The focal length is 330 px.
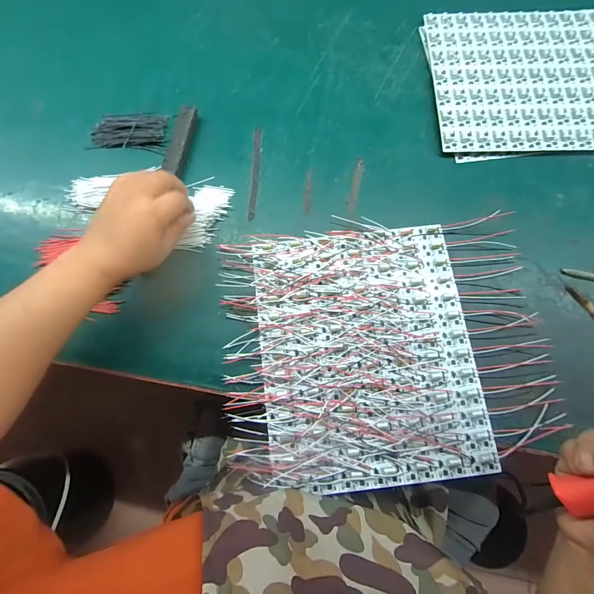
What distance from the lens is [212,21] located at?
51.4cm

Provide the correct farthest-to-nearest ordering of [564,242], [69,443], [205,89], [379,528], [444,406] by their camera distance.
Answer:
1. [69,443]
2. [205,89]
3. [564,242]
4. [444,406]
5. [379,528]

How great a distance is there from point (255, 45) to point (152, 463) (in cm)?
124.2

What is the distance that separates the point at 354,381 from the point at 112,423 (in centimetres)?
104.5

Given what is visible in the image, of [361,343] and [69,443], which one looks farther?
[69,443]

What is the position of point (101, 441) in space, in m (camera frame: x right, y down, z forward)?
(-0.634, 0.469, 1.066)

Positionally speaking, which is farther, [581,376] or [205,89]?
[205,89]

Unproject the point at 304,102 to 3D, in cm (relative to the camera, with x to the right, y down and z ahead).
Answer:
(1.0, -28.1, 47.6)

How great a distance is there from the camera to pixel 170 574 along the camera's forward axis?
22.3 centimetres

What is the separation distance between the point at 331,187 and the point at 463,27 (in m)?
0.336

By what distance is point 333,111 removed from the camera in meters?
0.474

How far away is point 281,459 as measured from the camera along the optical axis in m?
0.357

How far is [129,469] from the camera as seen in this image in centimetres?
110.2

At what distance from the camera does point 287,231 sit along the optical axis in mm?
425

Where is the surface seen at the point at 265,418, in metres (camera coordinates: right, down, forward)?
(-0.034, 0.135, 0.363)

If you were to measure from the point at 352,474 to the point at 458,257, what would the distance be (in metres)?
0.287

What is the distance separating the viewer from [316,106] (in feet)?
1.559

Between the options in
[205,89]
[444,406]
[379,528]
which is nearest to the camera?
[379,528]

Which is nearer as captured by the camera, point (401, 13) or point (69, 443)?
point (401, 13)

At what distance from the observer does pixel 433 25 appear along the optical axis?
499mm

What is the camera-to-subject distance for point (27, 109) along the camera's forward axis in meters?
0.471

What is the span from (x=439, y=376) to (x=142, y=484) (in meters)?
1.146

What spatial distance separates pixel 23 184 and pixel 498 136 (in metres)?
0.646
